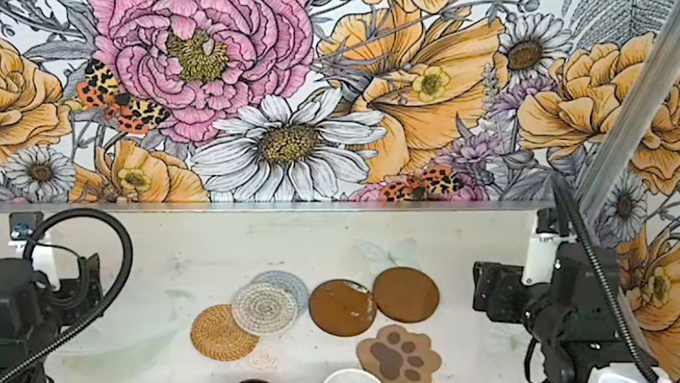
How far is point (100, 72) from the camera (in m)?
1.07
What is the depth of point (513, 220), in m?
1.26
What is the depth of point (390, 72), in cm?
107.7
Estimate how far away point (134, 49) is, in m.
1.04
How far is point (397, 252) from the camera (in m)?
1.21
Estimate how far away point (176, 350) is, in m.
1.05
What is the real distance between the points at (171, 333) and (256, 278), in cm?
17.8
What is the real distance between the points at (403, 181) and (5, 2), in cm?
74.1
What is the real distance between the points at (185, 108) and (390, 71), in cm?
34.0
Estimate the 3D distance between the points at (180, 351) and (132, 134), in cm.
39.2
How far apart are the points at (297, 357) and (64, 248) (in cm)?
45.6
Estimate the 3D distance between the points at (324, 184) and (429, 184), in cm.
19.8
